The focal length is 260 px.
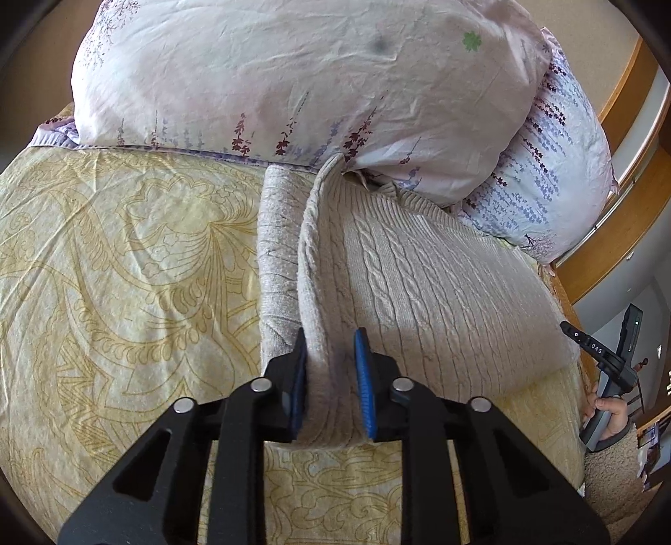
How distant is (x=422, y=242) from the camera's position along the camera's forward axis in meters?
0.23

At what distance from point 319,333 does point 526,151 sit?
420 millimetres

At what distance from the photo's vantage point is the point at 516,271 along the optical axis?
0.33m

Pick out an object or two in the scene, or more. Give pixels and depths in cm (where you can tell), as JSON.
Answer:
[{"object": "yellow patterned bedspread", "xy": [117, 285], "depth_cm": 10.4}, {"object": "folded-in sleeve", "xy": [276, 260], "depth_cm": 14.6}, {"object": "beige cable-knit sweater", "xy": [419, 285]}]

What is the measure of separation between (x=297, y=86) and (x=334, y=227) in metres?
0.11

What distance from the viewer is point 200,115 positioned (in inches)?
5.92

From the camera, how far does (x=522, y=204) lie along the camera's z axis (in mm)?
343

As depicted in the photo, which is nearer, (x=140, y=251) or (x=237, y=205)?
(x=140, y=251)

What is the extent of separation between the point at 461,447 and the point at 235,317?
120 millimetres

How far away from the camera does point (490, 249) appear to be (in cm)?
33.5

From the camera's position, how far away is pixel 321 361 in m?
0.11

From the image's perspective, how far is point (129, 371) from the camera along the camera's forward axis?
3.31 inches

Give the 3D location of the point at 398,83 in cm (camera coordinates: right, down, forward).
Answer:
(5.1, -15.0, 15.8)

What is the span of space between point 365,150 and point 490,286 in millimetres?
189

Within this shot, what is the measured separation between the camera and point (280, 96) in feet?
0.51

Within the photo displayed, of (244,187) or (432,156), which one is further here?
(432,156)

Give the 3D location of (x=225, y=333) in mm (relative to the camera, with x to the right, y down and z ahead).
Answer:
(-56, 31, 121)

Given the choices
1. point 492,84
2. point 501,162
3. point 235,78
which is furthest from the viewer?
point 501,162
